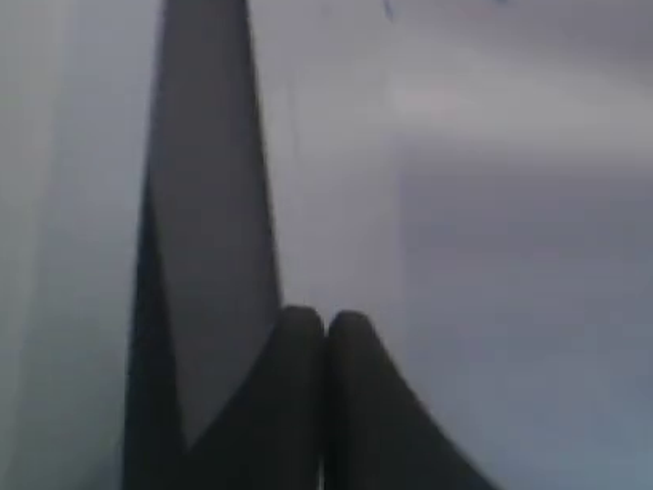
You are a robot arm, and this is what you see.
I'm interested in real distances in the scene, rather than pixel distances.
I'd like to know the distance between the spot at pixel (201,473) and the spot at pixel (299,382).
Answer:
0.021 m
Need depth of the spot at pixel (433,454) from the camera.
Answer:
0.082 m
From where this photo was taken, how far away is the spot at pixel (299,382)?
Answer:
0.095 m
Please tell me the depth of the spot at pixel (334,398) as seen from the camera.
Answer:
0.098 m
